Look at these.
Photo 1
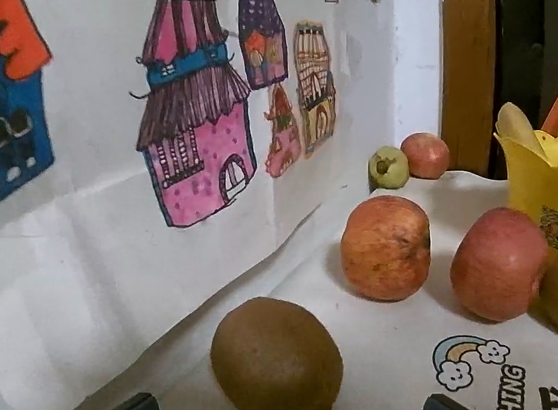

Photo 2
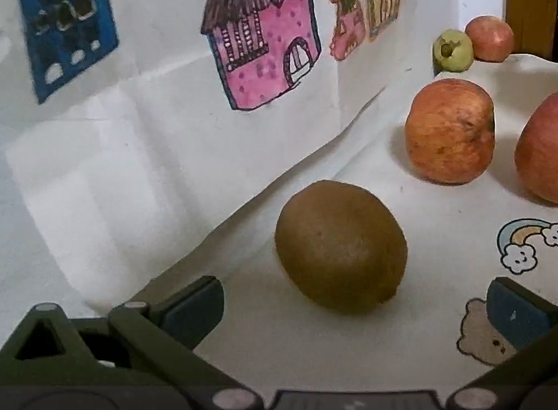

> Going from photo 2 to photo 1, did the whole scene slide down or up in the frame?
down
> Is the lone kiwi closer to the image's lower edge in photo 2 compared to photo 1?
no
